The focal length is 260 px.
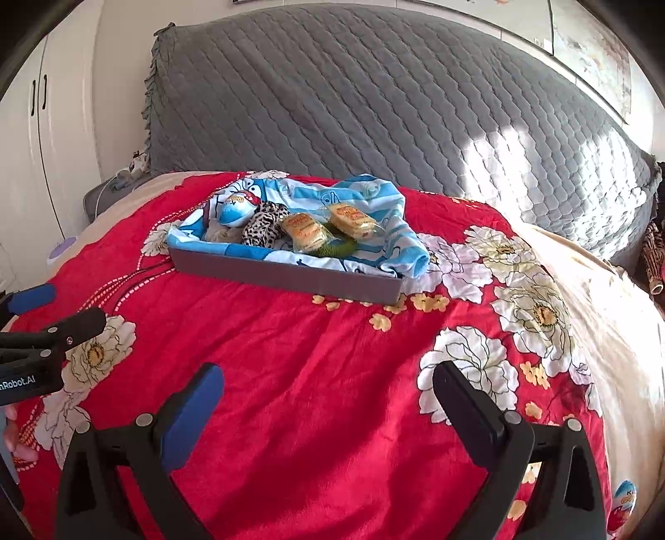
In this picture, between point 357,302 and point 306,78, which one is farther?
point 306,78

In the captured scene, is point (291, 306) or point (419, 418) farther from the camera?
point (291, 306)

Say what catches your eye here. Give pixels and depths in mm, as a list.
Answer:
- bed (316, 374): 209 mm
- blue cloth (394, 239): 284 mm
- grey tray (287, 276): 279 mm
- egg-shaped toy (237, 212): 318 mm
- leopard scrunchie (260, 233): 309 mm

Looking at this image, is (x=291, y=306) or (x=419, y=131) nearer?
(x=291, y=306)

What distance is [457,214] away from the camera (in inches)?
17.24

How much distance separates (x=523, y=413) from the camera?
15.8 cm

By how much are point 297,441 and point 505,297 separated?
11.44 inches

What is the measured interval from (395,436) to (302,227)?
0.25 meters

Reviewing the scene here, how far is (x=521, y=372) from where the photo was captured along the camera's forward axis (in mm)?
193

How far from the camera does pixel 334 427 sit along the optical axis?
17.1 cm

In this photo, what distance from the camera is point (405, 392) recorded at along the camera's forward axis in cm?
19.1

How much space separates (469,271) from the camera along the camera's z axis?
310 millimetres

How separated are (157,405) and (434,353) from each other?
0.25m

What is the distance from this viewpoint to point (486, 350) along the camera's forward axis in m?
0.22

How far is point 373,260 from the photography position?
1.078 ft

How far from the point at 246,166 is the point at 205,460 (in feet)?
2.31

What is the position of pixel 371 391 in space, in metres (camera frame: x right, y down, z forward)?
(0.033, 0.085, 0.195)

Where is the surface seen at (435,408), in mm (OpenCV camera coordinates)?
(84, 98, 180)
